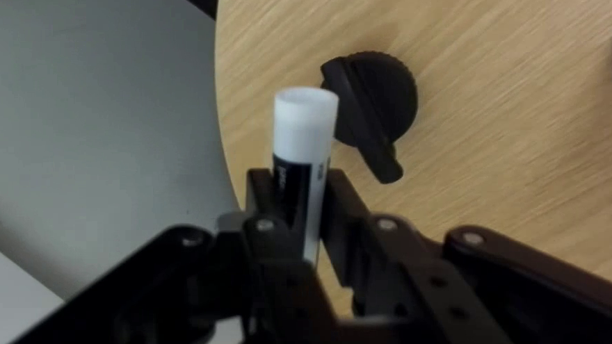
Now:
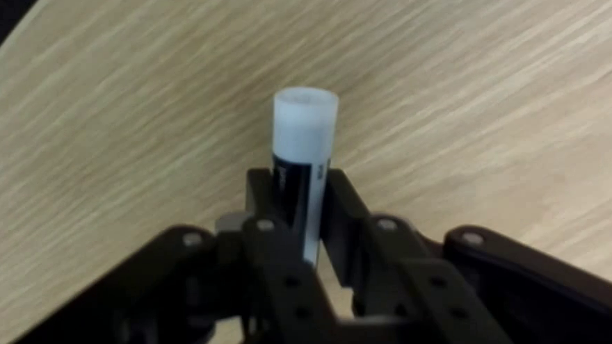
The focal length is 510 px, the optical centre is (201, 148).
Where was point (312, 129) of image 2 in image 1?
moved
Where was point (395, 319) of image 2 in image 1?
on the gripper
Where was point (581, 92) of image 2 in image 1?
out of view
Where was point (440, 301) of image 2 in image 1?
on the gripper
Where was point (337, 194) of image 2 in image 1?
on the gripper
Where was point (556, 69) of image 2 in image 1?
out of view
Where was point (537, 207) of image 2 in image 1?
out of view
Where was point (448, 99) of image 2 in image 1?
out of view
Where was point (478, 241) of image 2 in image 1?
on the gripper
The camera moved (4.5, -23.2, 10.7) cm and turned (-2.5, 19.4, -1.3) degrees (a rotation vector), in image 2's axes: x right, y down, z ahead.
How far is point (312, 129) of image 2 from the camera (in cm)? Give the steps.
In image 1: it moved, so can't triangulate
Estimated depth ≈ 15.1 cm
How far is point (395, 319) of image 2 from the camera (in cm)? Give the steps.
In image 1: it moves with the camera, so can't triangulate
Estimated depth ≈ 9.8 cm
